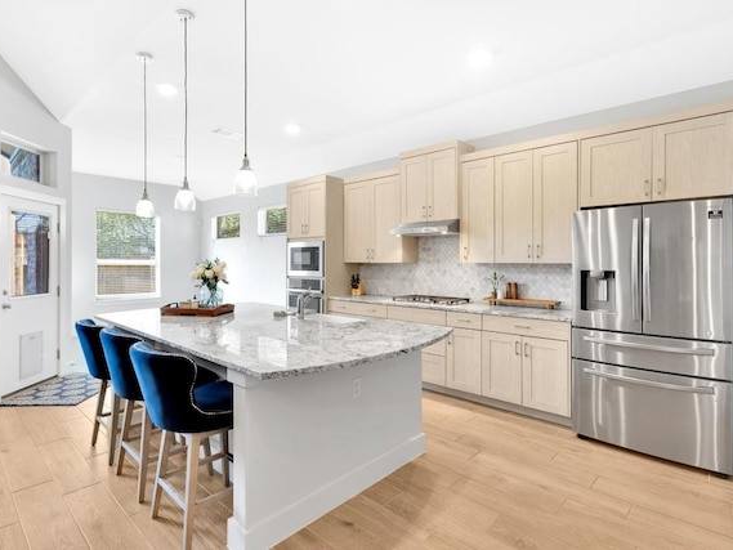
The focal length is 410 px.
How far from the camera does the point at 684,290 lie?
2.83 m

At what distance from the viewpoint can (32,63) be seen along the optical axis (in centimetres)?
390

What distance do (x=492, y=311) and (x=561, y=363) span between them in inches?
28.3

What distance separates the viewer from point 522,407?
3.74m

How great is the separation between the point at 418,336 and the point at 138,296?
22.8 feet

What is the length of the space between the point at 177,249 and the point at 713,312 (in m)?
8.11

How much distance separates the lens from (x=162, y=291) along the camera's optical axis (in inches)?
311

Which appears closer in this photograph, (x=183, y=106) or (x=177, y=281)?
(x=183, y=106)

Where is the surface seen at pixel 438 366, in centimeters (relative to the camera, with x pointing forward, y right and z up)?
(423, 73, -93)

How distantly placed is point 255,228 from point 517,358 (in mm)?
5088

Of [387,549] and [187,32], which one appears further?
[187,32]

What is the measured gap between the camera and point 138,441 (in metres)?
3.06

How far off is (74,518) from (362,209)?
13.3 ft

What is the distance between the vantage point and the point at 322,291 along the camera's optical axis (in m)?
5.29

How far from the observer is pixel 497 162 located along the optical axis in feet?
13.1

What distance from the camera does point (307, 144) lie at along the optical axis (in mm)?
5735

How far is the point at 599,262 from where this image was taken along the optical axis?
3.17 meters

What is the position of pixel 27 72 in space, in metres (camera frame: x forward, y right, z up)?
(4.05, -3.44, 2.05)

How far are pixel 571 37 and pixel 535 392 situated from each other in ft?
9.14

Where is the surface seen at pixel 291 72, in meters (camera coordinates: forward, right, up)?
(3.68, -0.68, 1.82)

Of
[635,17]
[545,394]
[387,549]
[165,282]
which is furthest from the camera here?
[165,282]

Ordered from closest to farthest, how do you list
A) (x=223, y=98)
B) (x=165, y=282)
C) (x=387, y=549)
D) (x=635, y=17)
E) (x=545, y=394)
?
(x=387, y=549)
(x=635, y=17)
(x=545, y=394)
(x=223, y=98)
(x=165, y=282)

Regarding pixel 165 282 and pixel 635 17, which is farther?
pixel 165 282
